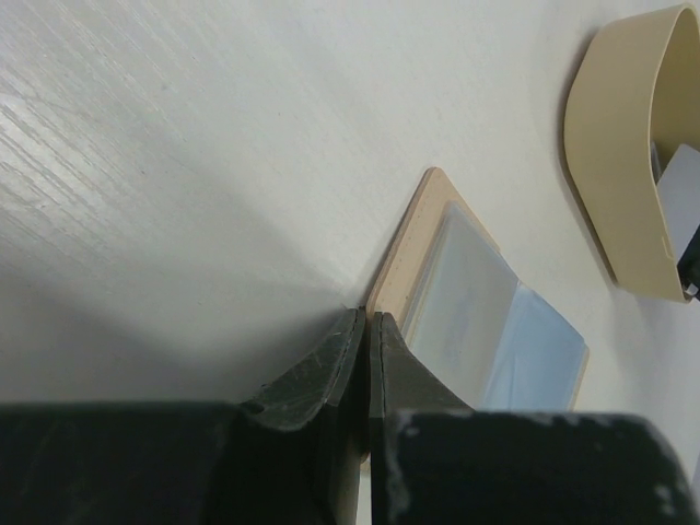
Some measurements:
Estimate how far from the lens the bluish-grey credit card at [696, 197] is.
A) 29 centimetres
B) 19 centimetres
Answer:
A) 29 centimetres
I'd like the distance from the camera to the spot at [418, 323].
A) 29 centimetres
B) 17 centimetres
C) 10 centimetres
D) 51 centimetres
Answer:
B) 17 centimetres
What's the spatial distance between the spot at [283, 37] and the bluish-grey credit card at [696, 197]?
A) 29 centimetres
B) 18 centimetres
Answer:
A) 29 centimetres
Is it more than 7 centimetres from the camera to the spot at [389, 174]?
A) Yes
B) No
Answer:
A) Yes
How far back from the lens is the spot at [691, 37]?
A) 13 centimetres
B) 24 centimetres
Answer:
B) 24 centimetres
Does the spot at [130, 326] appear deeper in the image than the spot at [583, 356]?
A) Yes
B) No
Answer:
B) No
